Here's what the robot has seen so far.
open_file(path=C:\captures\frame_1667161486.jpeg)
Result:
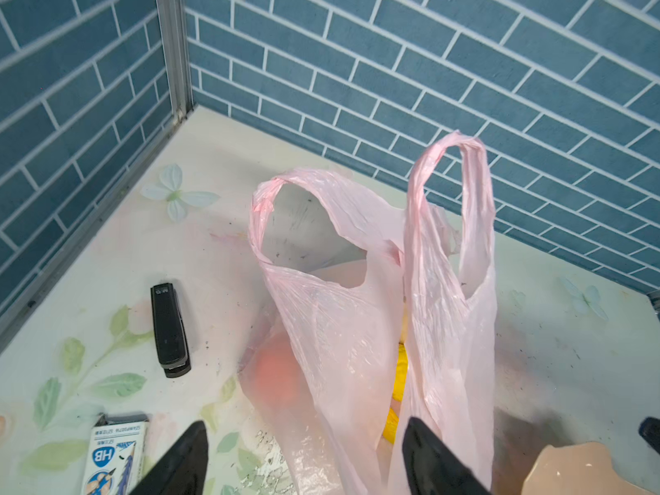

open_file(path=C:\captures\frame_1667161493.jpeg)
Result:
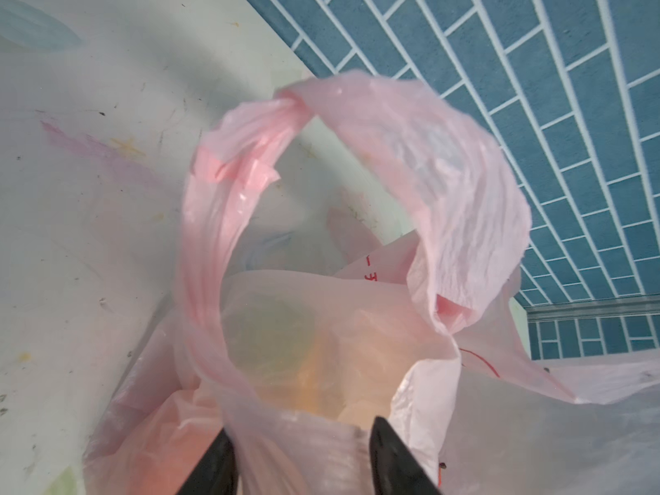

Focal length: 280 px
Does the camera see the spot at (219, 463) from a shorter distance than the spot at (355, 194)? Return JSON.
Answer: {"value": true}
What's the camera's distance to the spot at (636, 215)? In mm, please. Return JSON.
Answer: {"value_mm": 545}
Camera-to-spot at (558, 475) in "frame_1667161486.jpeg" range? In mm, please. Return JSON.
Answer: {"value_mm": 377}
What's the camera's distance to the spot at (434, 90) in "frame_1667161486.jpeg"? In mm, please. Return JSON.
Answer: {"value_mm": 515}
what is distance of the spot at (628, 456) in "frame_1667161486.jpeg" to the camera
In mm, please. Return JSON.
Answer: {"value_mm": 488}
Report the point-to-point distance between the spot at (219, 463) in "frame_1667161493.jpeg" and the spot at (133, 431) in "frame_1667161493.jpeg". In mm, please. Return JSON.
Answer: {"value_mm": 155}
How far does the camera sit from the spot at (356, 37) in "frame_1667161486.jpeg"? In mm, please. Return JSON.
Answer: {"value_mm": 472}
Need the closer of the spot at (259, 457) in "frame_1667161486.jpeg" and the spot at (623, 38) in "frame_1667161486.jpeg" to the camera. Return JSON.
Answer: {"value": "spot at (259, 457) in \"frame_1667161486.jpeg\""}
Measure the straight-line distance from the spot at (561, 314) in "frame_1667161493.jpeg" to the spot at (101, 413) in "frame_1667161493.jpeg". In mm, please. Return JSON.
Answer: {"value_mm": 998}
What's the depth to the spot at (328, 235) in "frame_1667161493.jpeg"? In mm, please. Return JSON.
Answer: {"value_mm": 338}
